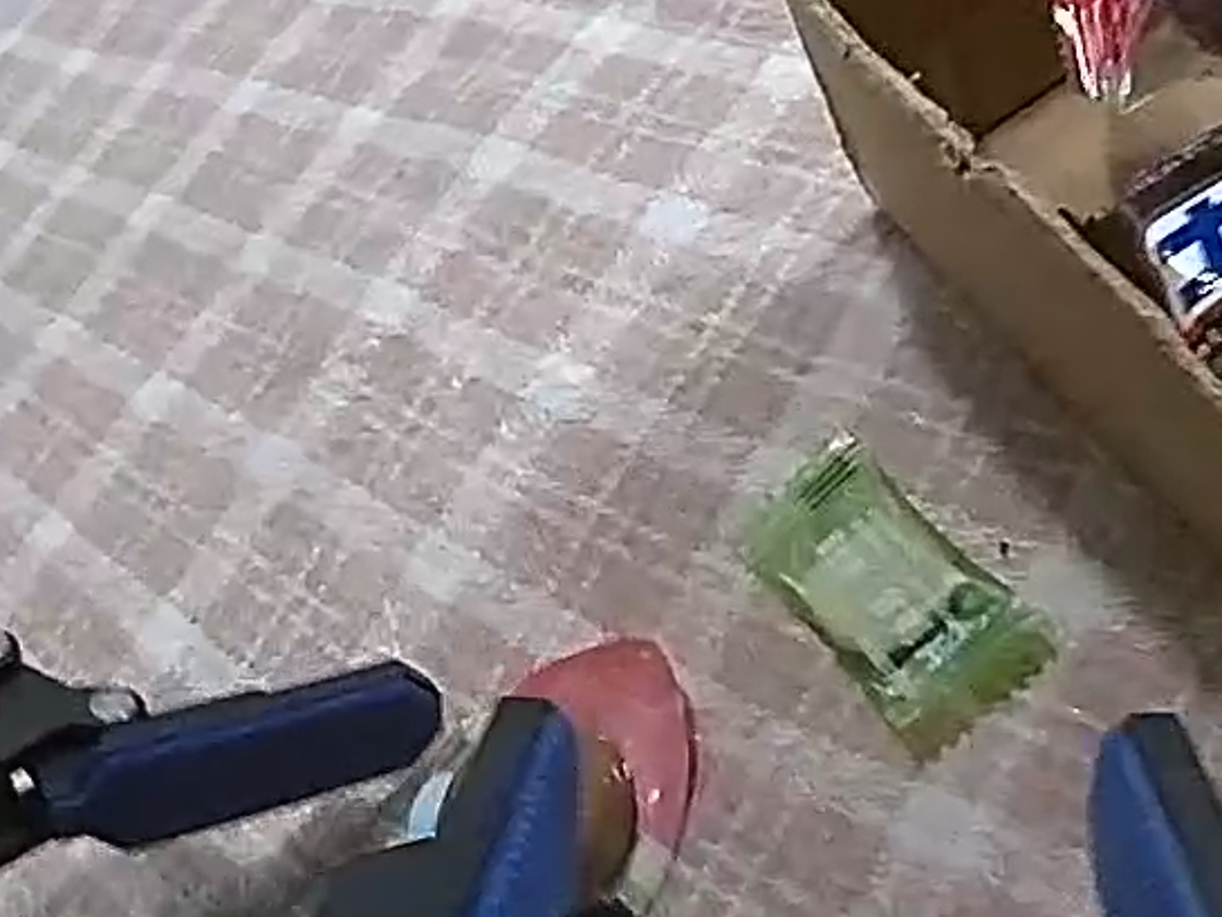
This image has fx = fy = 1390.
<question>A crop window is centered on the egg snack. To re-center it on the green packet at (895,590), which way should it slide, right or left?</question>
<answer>Right.</answer>
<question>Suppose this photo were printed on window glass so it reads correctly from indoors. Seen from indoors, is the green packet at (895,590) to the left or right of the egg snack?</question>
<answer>Right.</answer>
